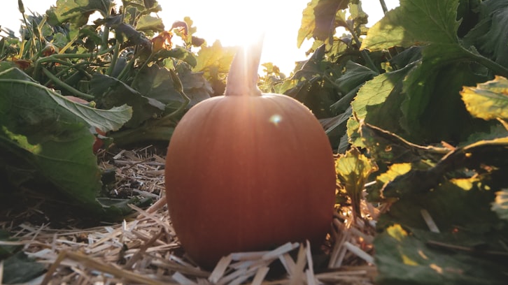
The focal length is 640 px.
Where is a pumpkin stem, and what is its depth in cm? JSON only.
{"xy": [245, 70], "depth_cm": 96.0}
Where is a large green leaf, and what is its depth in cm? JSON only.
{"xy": [439, 96], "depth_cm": 115.8}
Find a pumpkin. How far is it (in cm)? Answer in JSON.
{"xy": [249, 170], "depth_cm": 86.7}
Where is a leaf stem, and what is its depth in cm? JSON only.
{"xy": [492, 66], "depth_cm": 105.4}
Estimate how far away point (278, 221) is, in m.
0.87
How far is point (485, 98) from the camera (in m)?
0.76
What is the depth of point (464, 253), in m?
0.70
